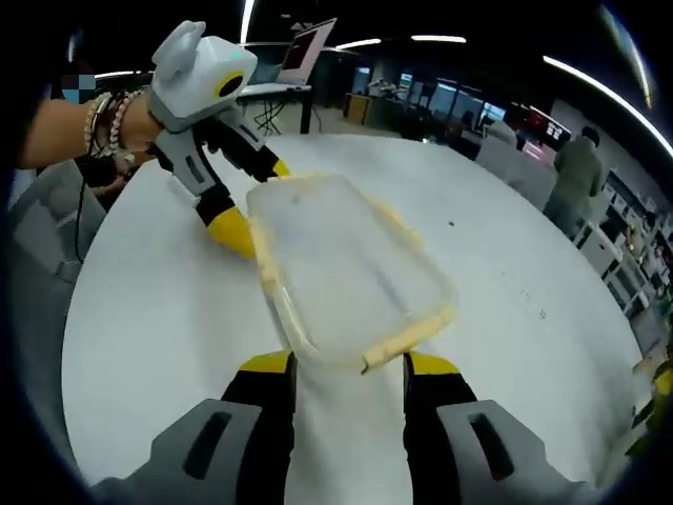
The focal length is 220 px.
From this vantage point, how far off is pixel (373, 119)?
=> roughly 437.5cm
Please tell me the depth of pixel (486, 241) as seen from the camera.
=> roughly 31.9cm
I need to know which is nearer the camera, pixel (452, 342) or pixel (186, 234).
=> pixel (452, 342)
